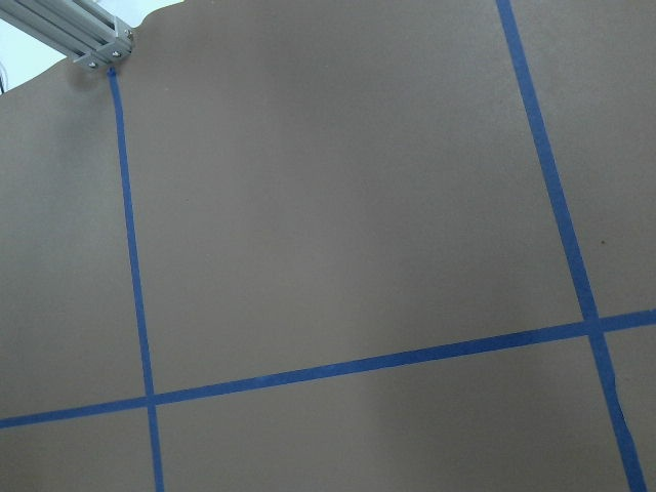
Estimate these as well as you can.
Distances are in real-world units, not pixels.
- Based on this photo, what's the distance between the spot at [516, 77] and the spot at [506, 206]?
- It's about 10.4 centimetres.
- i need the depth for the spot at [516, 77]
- The camera is 37.4 centimetres from the spot at [516, 77].
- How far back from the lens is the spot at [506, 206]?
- I'd estimate 36.5 centimetres.
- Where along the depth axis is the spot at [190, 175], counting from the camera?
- The camera is 47.8 centimetres from the spot at [190, 175].
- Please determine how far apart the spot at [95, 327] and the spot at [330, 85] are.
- Estimated: 34.5 centimetres.
